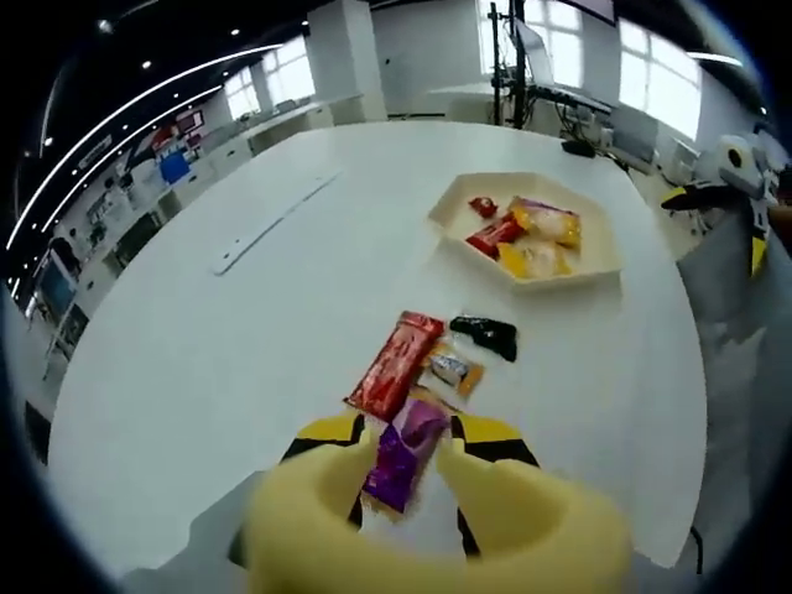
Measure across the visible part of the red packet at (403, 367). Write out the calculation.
True size ≈ 3.0 cm
Edge pixels: (380, 352), (418, 377)
Size in pixels = √((418 - 380)² + (377 - 352)²) = 45 px
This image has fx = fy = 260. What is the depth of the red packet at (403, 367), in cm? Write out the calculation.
Depth = focal length × true size / size in pixels = 260 × 3.0 / 45 = 17.3 cm
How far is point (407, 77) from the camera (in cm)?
331.8
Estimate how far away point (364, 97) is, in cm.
308.2
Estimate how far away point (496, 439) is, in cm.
8.0
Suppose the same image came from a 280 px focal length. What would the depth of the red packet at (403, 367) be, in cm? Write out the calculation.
Depth = focal length × true size / size in pixels = 280 × 3.0 / 45 = 18.7 cm
